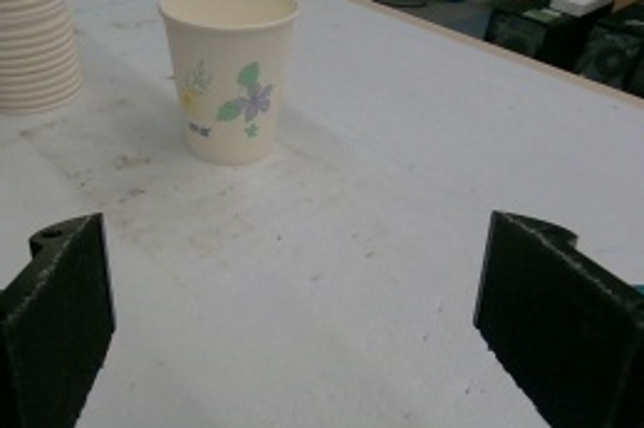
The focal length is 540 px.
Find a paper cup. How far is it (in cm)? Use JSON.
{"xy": [231, 132], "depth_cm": 29.3}
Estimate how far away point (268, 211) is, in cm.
27.9
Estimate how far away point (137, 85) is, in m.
0.383
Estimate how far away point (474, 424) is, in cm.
19.1
